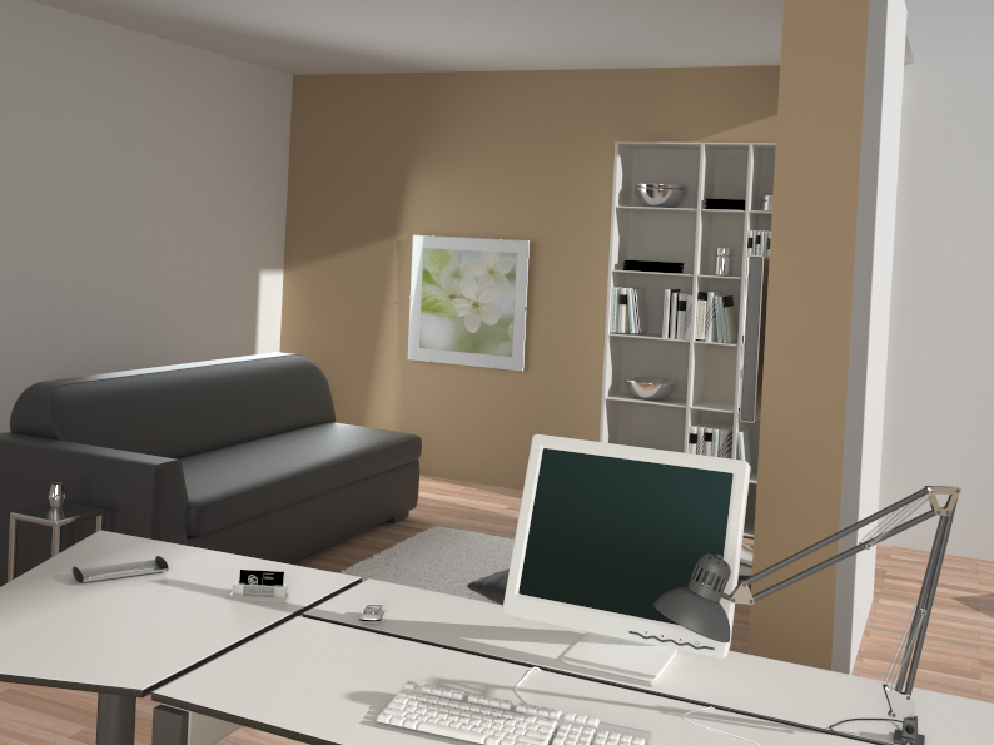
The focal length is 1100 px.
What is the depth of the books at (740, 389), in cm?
612.0
